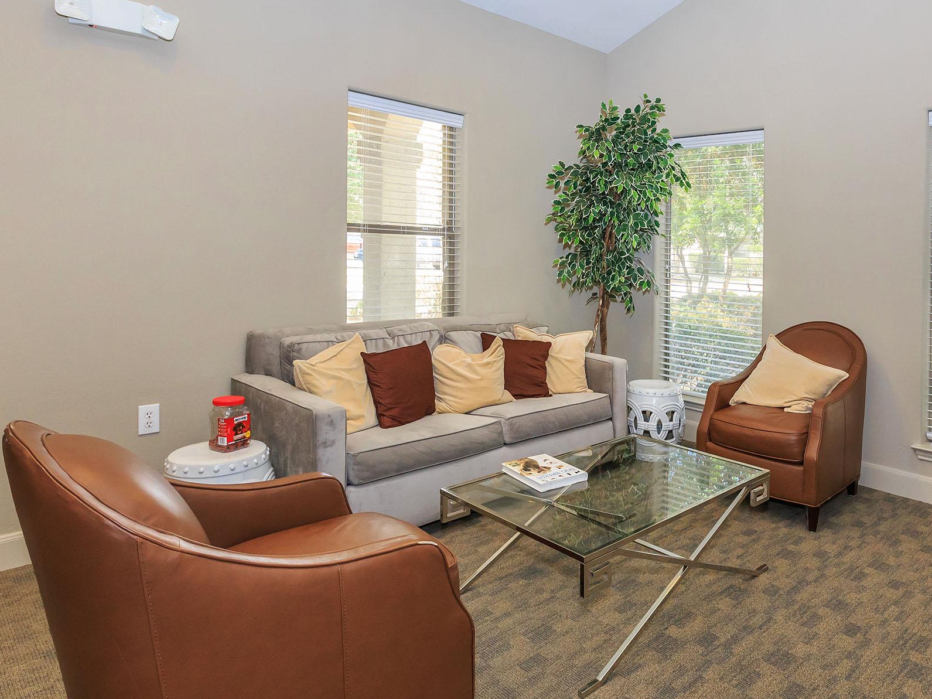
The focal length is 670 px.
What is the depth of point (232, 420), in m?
2.779
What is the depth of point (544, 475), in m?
2.547
